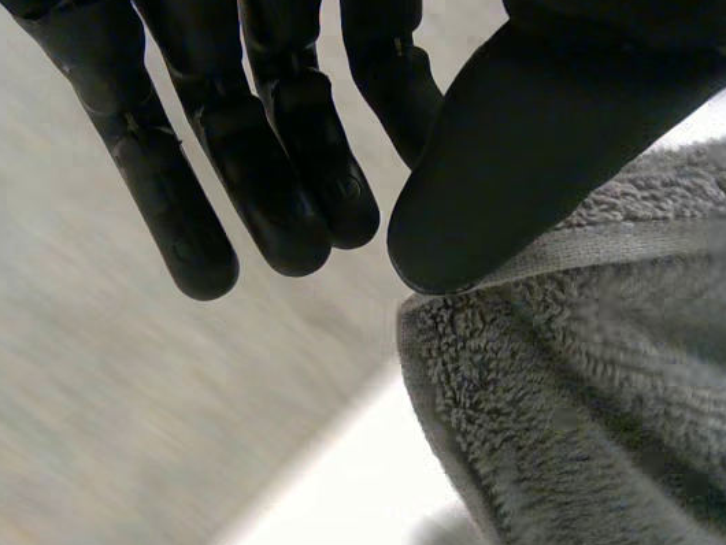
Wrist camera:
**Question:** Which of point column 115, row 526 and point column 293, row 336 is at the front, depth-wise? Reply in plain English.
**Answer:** Going with point column 115, row 526.

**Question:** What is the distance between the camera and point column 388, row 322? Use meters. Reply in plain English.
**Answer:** Close to 0.643 m.

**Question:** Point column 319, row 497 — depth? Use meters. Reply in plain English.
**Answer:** 0.505 m, roughly.

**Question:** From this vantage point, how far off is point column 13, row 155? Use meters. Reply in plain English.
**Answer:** Looks like 0.479 m.

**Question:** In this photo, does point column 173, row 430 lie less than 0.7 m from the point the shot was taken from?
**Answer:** Yes

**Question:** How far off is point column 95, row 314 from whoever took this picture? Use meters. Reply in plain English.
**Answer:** It's 0.497 m away.

